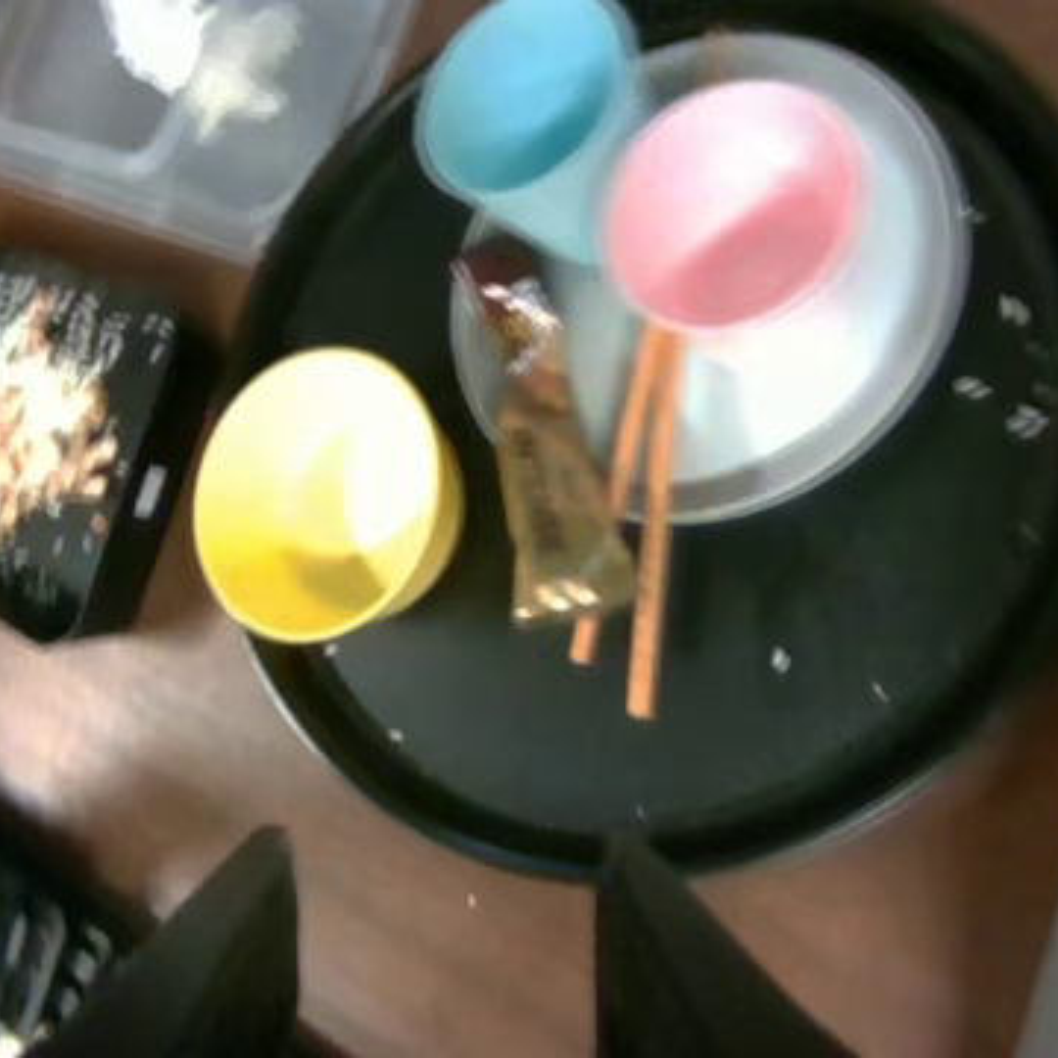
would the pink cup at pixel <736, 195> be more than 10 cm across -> no
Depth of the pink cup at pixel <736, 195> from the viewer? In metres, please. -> Maybe 0.284 m.
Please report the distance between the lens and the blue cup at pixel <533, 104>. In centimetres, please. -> I'd estimate 35.0 cm.
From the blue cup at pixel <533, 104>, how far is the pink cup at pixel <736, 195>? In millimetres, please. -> approx 102 mm
